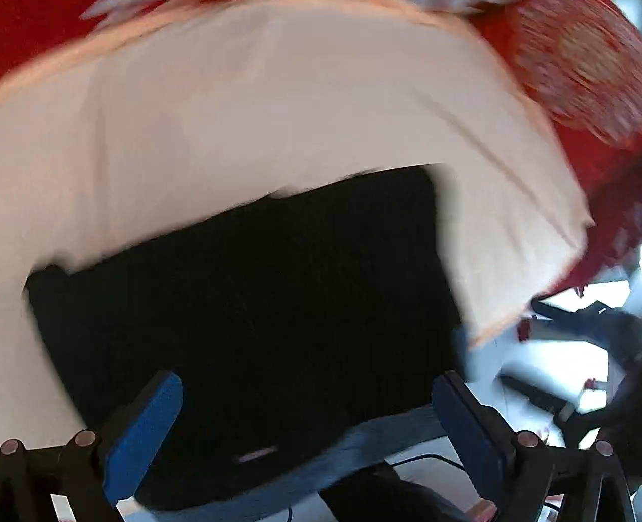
So which is further, pixel (469, 161) or pixel (141, 129)?
Answer:
pixel (469, 161)
From pixel (281, 368), how far is pixel (471, 212), in cm? Leave out the unit.
Answer:
25.7
What distance is pixel (138, 345) from the camera at, in cm? Leave out the unit.
Answer:
17.1
